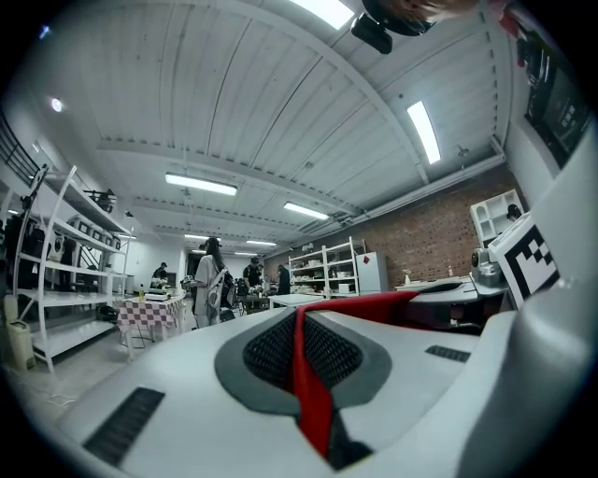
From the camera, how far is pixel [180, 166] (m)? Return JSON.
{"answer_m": 1.98}
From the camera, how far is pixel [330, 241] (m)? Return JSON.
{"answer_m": 5.10}
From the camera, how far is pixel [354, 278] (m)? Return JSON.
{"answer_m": 3.40}
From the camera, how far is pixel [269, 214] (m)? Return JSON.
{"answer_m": 4.32}
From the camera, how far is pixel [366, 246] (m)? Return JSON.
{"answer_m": 3.91}
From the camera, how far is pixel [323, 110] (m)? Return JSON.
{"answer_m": 1.46}
